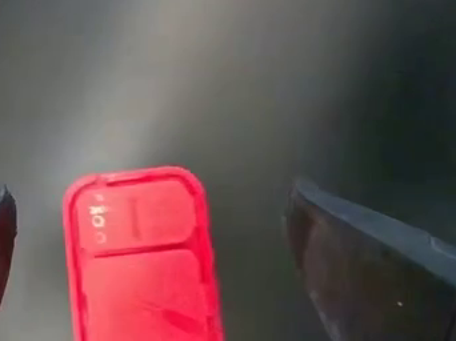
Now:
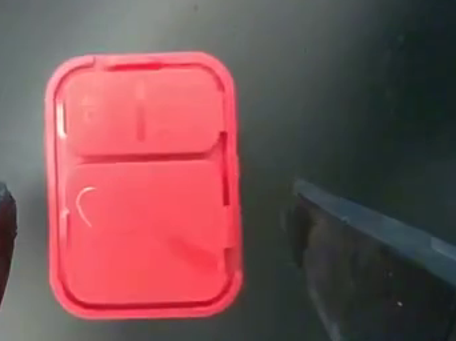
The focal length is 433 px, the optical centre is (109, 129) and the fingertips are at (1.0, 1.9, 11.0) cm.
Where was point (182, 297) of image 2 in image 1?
out of view
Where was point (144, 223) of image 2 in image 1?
[143, 301]
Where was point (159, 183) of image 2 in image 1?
[152, 269]
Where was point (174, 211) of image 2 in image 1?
[164, 290]
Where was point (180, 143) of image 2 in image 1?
[165, 237]
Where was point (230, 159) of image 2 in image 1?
[204, 247]
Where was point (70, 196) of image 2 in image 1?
[87, 285]
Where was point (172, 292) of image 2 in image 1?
out of view
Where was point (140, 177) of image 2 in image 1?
[138, 266]
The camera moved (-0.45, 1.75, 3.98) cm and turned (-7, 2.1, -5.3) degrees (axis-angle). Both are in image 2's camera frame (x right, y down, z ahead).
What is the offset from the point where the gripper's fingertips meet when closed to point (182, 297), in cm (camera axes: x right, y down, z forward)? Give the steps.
In image 1: out of view, so can't triangulate
Depth by eye ≈ 10.2 cm
Right of the camera = (x − centre x) × depth ÷ focal length = (182 − 109) × 10.2 ÷ 433 = 1.7 cm
Down from the camera = (y − centre y) × depth ÷ focal length = (297 − 129) × 10.2 ÷ 433 = 4.0 cm
From the fingertips = (right, down, depth) − fingertips = (1.7, 4.0, 10.2) − (1.0, 1.9, 11.0) = (0.7, 2.1, -0.8) cm
Would closing now pinch that exact spot? maybe
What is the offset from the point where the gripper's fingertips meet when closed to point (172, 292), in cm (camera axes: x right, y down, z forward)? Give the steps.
In image 1: out of view, so can't triangulate
Depth by eye ≈ 10.2 cm
Right of the camera = (x − centre x) × depth ÷ focal length = (172 − 109) × 10.2 ÷ 433 = 1.5 cm
Down from the camera = (y − centre y) × depth ÷ focal length = (292 − 129) × 10.2 ÷ 433 = 3.8 cm
From the fingertips = (right, down, depth) − fingertips = (1.5, 3.8, 10.2) − (1.0, 1.9, 11.0) = (0.5, 1.9, -0.8) cm
Would closing now pinch that exact spot? maybe
